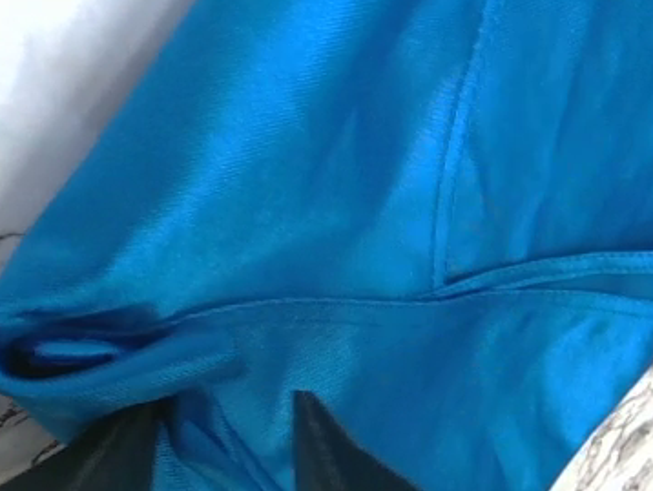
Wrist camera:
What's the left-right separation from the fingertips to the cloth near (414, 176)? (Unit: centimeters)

About 4.7 centimeters right, I think.

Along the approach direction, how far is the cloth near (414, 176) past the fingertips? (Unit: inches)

Around 2.4 inches forward.

